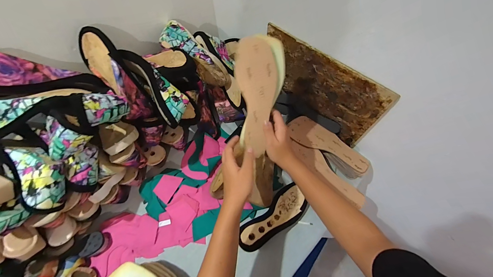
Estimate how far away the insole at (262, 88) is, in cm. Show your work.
Opposite edges: (259, 34), (259, 156)
Real size ≈ 25.1 cm
Size in pixels = 156 - 34 = 122 px
Focal length ≈ 210 px
Depth = focal length · real size / size in pixels = 210 · 25.1 / 122 = 43.2 cm
